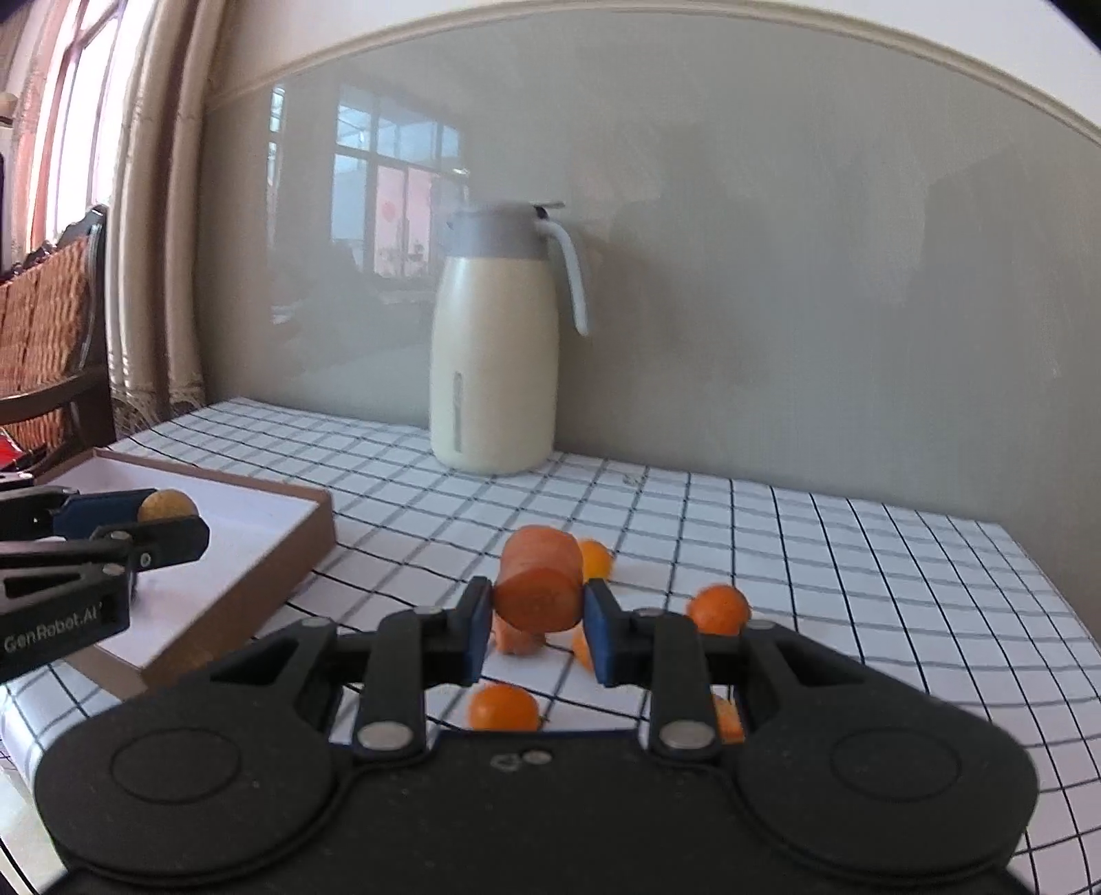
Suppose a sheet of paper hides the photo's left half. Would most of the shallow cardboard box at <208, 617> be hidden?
yes
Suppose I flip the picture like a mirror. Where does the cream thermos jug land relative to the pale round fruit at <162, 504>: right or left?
left
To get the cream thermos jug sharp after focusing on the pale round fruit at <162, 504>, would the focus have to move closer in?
no
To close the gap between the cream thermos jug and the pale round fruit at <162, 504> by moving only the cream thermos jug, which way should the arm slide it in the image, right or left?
left
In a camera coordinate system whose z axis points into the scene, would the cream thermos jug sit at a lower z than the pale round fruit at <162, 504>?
no
